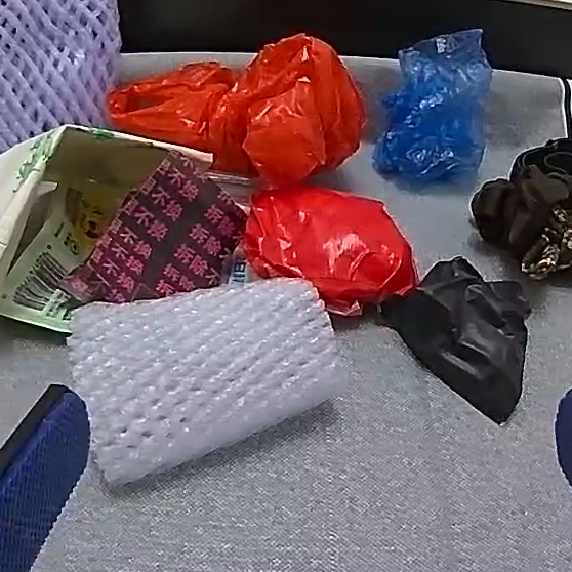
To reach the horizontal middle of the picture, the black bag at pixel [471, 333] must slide left.
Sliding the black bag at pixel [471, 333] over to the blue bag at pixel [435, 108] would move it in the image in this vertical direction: up.
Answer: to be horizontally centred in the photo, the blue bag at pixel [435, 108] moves left.
